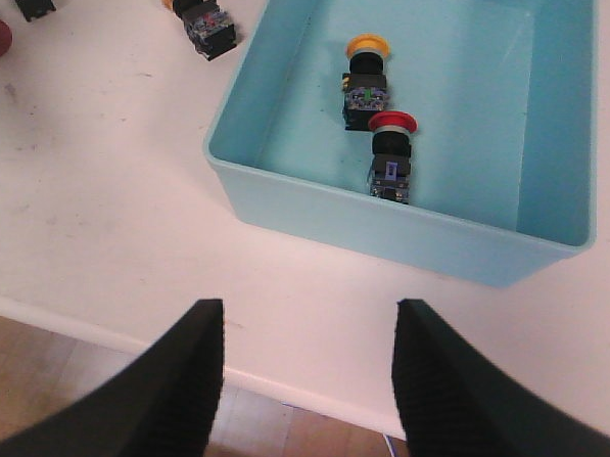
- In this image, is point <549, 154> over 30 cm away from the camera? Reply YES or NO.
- YES
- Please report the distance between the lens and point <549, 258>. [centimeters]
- 30.8 cm
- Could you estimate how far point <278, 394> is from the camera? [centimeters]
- 35.9 cm
